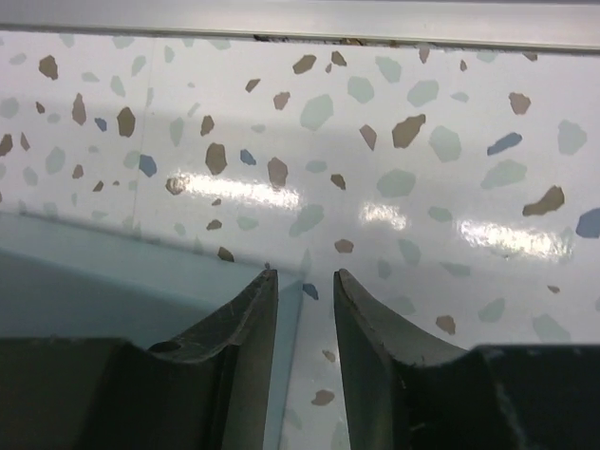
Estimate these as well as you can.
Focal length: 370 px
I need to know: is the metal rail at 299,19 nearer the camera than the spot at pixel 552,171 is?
no
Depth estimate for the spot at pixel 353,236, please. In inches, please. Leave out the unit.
7.9
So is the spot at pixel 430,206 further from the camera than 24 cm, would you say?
no
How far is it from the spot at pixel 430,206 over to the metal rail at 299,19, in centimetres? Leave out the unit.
13.0
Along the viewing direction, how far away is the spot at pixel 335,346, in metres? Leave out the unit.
0.207
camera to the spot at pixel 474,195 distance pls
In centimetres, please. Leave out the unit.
18.1
